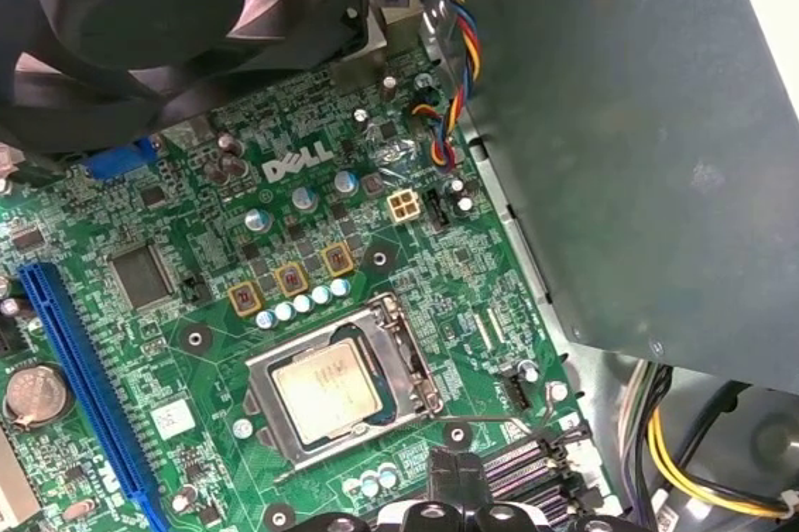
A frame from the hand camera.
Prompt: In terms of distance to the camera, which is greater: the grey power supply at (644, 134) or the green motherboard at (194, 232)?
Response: green motherboard

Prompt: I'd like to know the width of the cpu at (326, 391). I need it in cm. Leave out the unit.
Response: 3.3

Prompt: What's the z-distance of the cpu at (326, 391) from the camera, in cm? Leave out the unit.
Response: 20.8

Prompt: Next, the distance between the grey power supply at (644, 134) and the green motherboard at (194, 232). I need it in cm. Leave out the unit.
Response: 16.1

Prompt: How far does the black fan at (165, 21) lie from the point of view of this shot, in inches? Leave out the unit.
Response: 4.5

